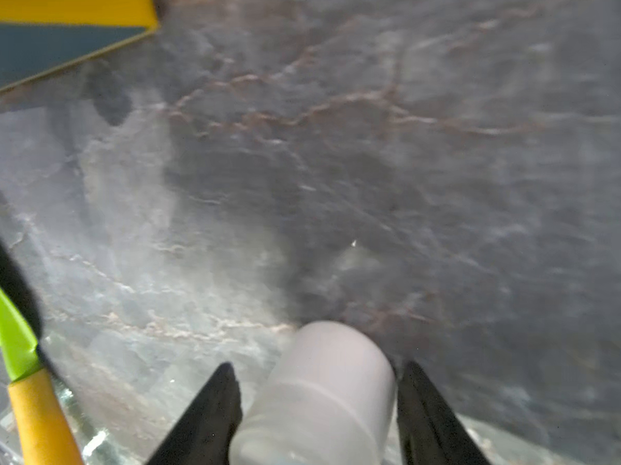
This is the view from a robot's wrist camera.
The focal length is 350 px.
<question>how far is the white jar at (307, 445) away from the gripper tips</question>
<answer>Roughly 0.022 m.</answer>
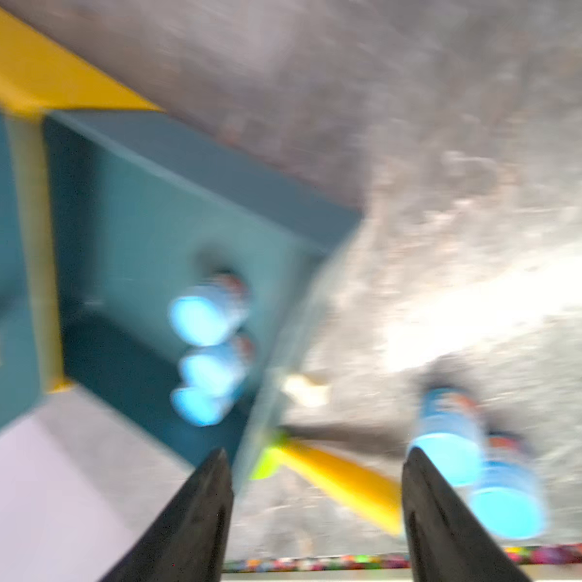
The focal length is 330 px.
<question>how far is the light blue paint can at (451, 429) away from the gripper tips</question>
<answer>Roughly 0.096 m.</answer>
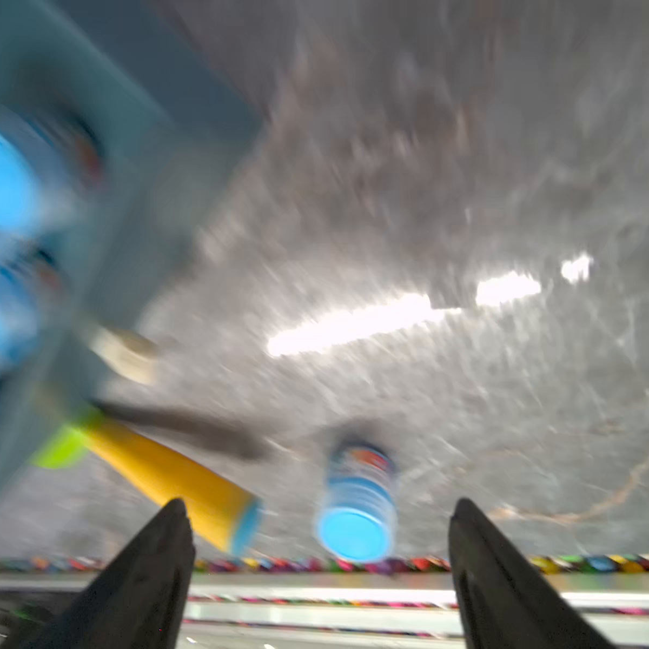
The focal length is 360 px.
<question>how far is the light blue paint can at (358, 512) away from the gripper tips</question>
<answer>Roughly 0.061 m.</answer>
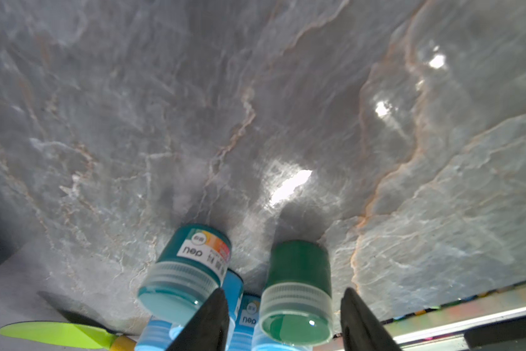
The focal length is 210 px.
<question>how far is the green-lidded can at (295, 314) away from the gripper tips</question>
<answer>Roughly 0.012 m.</answer>
